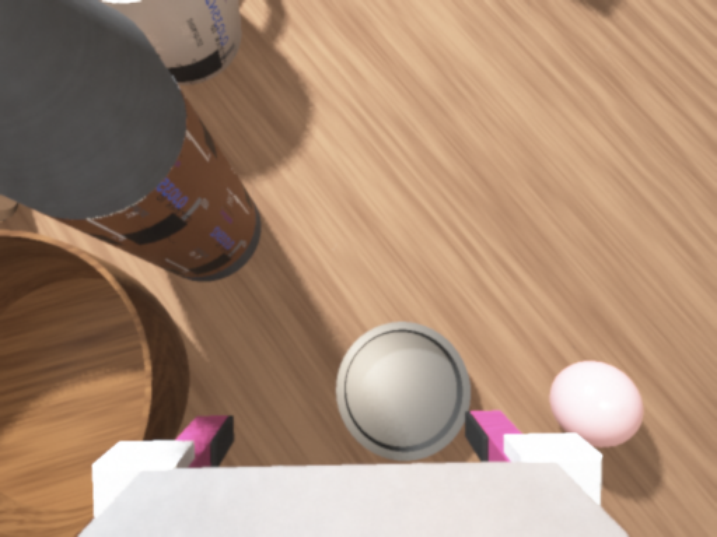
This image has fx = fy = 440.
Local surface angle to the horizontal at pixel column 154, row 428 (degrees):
89
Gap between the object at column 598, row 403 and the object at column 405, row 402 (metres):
0.039
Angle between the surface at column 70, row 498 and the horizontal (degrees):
0
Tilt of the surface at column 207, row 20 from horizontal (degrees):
88
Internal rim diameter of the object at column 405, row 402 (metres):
0.060
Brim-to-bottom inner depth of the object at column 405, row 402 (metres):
0.010
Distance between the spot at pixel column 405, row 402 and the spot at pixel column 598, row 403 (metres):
0.090
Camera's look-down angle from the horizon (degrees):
79
